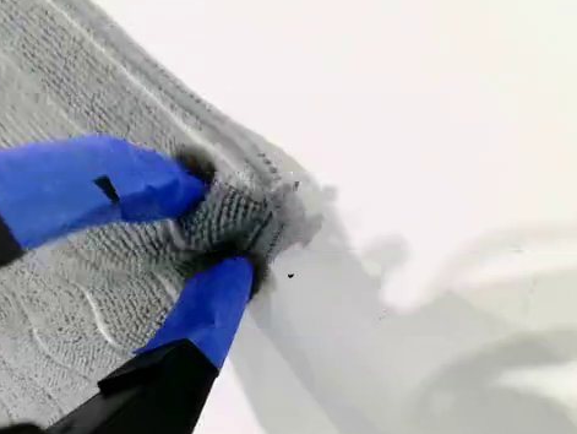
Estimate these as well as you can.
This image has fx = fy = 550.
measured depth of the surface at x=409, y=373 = 0.137 metres
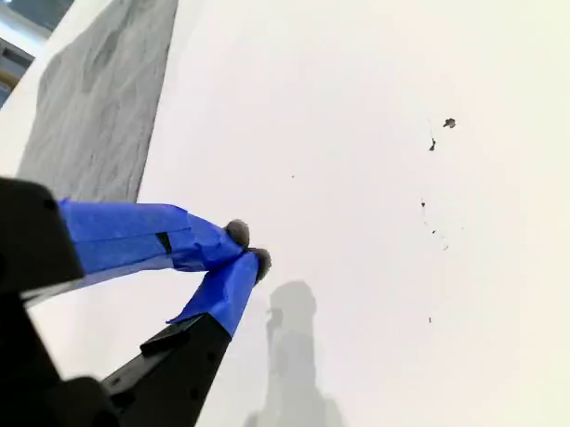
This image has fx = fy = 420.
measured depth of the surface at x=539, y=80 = 0.125 metres
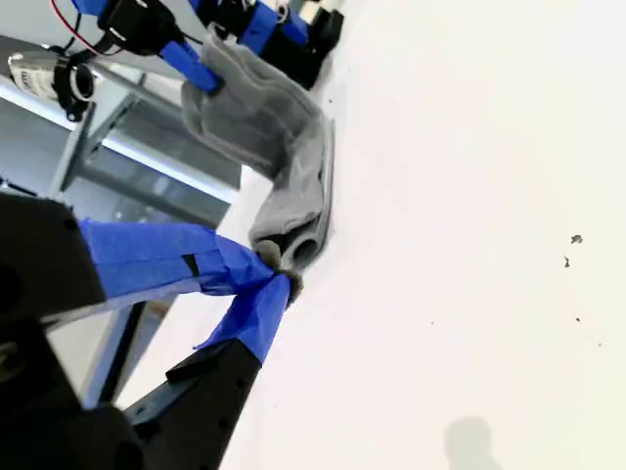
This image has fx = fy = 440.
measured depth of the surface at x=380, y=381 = 0.208 metres
